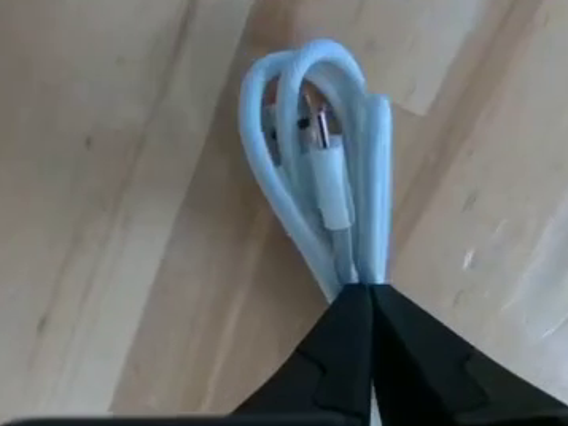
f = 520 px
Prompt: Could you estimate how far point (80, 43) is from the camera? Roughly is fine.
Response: ~10 cm

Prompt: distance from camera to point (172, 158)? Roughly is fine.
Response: ~11 cm

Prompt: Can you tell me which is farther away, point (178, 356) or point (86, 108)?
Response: Point (178, 356)

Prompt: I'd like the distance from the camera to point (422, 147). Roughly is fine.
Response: ~12 cm

